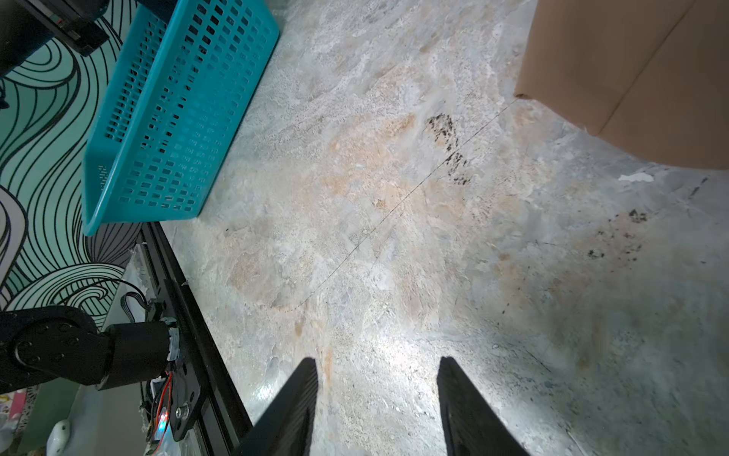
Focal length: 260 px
Facing the lens head-on, would the tan-brown skirt at (631, 78) be off to your right or left?
Answer:
left
Swinging the camera right or left: which one points it more away from the basket at (166, 118)?
Answer:
right
